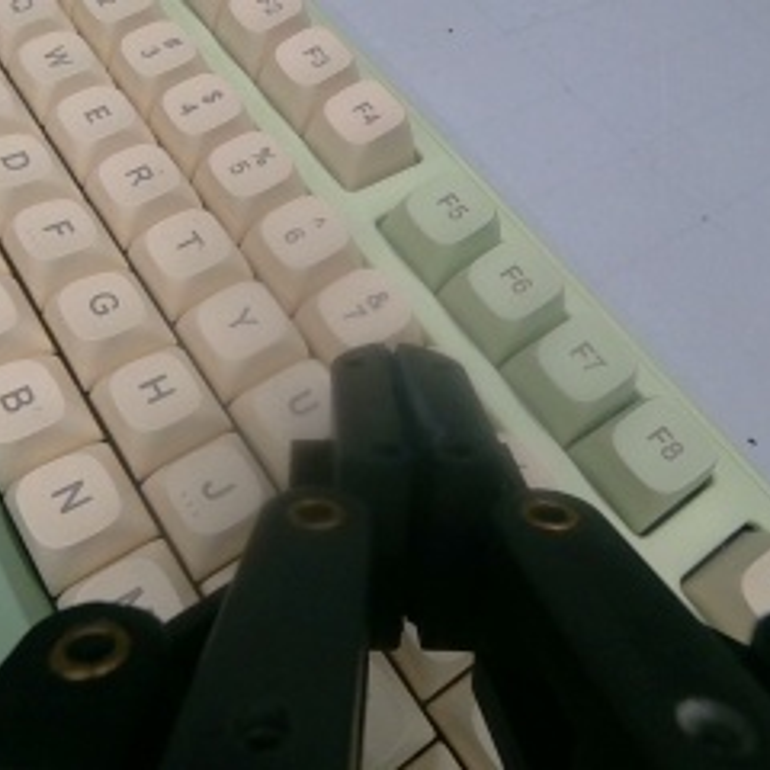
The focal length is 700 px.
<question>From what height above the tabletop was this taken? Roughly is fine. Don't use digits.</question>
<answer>Thirteen centimetres.</answer>
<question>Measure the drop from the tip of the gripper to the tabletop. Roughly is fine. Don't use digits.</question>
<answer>Three centimetres.</answer>
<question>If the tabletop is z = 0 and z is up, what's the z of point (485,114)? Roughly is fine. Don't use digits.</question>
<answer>Zero centimetres.</answer>
